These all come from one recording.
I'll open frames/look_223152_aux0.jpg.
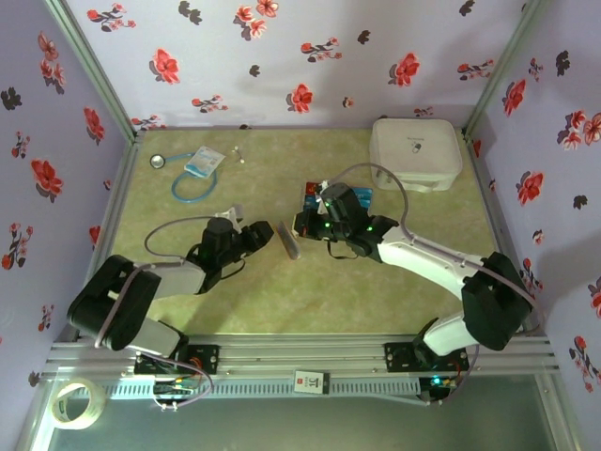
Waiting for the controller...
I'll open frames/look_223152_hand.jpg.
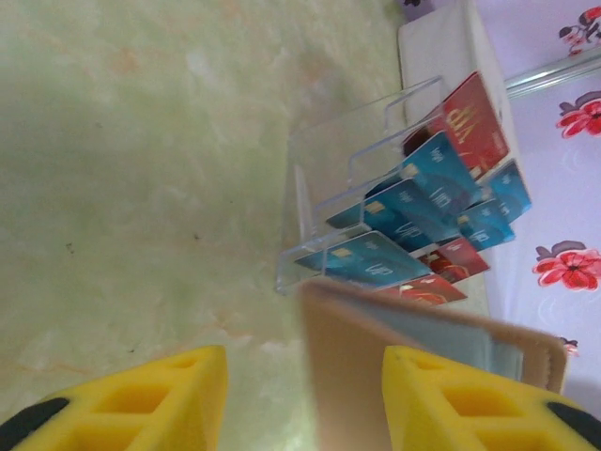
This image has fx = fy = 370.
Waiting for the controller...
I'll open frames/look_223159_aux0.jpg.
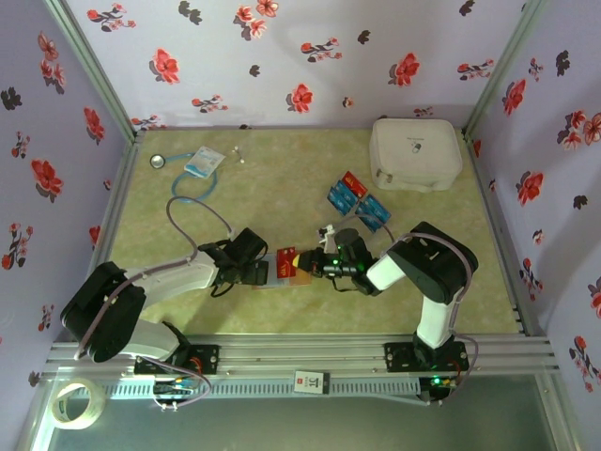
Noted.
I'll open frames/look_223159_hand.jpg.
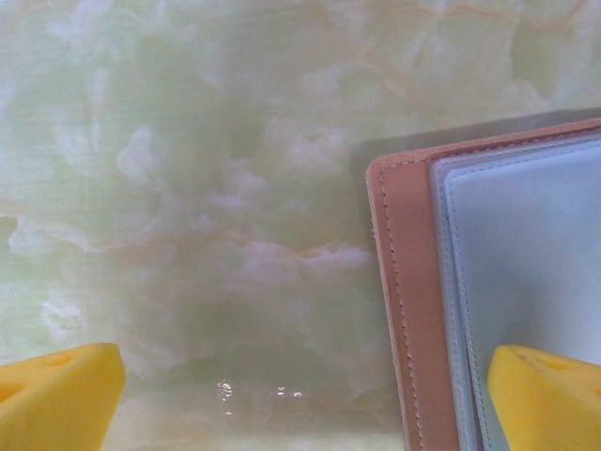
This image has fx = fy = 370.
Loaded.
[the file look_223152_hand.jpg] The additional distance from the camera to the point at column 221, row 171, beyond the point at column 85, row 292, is six centimetres.
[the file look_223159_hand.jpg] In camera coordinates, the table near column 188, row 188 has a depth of ten centimetres.
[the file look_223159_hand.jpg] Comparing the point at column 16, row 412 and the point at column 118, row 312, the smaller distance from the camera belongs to the point at column 16, row 412.
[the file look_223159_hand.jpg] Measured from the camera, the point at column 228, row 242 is ten centimetres away.
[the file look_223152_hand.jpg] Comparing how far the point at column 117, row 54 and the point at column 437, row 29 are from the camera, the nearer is the point at column 117, row 54.
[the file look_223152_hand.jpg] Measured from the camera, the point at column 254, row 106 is twenty-two centimetres away.
